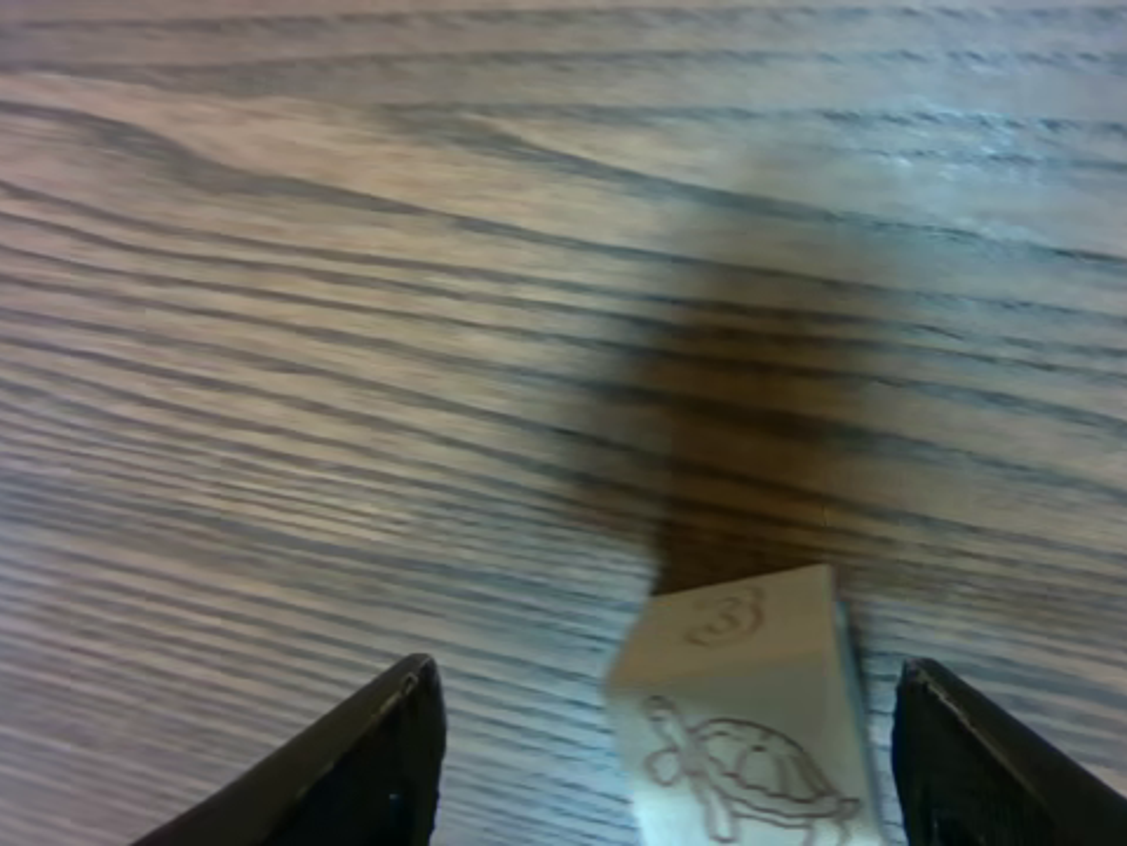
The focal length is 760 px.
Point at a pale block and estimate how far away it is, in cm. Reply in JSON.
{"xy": [731, 692], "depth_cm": 9.2}
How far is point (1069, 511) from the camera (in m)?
0.111
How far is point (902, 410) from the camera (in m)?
0.113
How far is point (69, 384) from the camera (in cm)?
13.8
